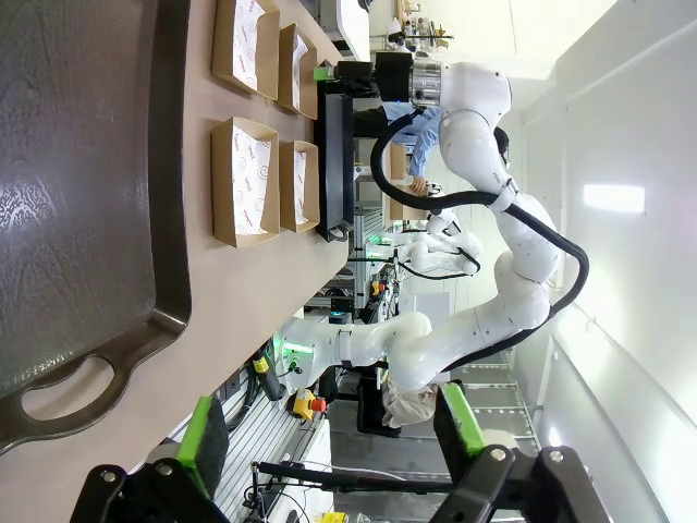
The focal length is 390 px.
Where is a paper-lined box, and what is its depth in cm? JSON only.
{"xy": [245, 155], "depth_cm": 48.7}
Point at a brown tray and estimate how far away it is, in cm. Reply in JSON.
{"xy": [95, 264], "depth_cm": 25.1}
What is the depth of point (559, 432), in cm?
337.7
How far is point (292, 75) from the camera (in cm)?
56.2
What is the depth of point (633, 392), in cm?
220.6
